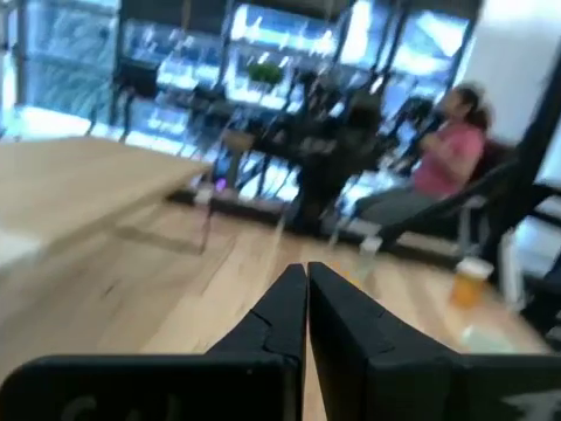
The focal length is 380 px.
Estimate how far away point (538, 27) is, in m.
3.514
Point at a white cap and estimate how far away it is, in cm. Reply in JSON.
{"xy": [473, 267], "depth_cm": 60.5}
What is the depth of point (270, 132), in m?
0.887
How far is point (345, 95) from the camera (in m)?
0.634
